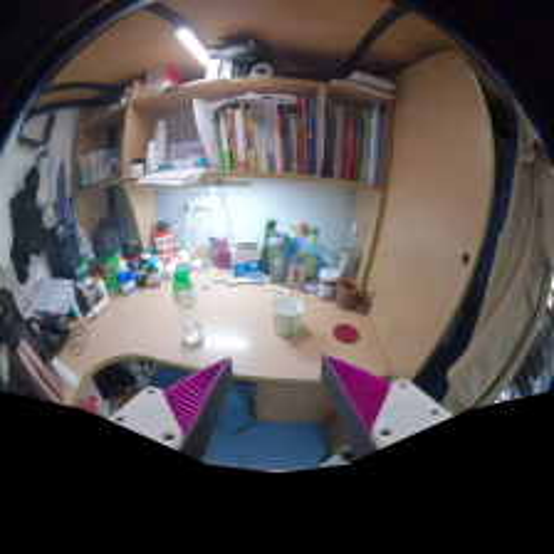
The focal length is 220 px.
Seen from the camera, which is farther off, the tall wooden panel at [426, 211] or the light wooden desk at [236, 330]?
The light wooden desk
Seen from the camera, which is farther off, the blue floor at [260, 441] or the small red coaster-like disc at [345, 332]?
The blue floor
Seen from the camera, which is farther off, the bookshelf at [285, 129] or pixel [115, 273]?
Pixel [115, 273]
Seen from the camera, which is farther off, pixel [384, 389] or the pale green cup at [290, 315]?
The pale green cup at [290, 315]
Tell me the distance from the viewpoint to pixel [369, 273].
79.8 cm
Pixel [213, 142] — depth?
63.6 cm
